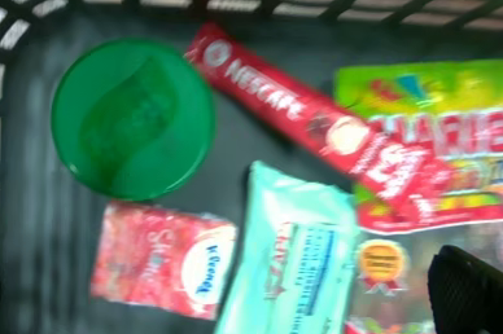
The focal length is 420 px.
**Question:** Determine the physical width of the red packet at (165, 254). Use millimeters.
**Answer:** Approximately 73 mm.

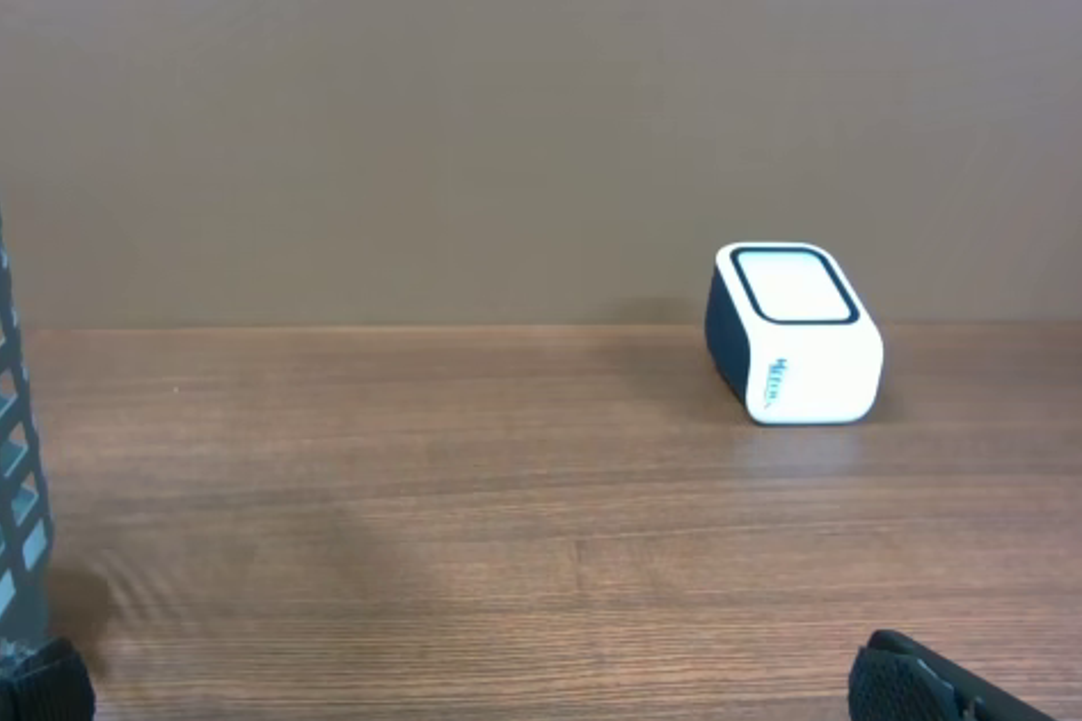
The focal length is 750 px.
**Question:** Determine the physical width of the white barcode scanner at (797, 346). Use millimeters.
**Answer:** Approximately 114 mm.

